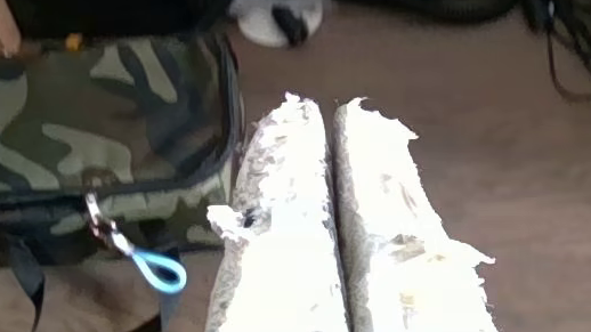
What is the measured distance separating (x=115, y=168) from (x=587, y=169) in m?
0.538

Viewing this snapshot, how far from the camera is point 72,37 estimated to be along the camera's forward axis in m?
1.035

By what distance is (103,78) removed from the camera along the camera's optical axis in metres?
0.774

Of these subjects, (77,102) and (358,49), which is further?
(358,49)

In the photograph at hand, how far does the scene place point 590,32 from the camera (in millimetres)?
984

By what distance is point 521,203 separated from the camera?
0.848 m

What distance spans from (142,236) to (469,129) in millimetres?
426

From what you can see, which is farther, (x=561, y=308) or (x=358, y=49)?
(x=358, y=49)

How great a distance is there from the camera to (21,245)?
28.11 inches

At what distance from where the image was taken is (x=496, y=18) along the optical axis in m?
1.018

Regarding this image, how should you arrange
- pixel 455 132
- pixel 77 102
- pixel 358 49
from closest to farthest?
1. pixel 77 102
2. pixel 455 132
3. pixel 358 49

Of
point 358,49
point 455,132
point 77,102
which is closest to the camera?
point 77,102

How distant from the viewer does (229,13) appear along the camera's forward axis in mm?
1044

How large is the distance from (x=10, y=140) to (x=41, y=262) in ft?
0.489

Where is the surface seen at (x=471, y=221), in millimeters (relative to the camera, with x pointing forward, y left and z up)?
(839, -198, -64)

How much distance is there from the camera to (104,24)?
102.1 centimetres

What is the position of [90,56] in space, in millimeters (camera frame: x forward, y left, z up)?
(788, 222, 118)

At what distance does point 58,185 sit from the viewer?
704mm

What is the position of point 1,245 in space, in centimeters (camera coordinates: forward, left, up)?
(77.4, 31.5, -8.6)

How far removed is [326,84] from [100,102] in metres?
0.323

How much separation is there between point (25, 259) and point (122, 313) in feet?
0.422

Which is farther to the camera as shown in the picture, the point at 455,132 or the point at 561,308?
the point at 455,132

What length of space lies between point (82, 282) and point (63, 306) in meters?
0.034
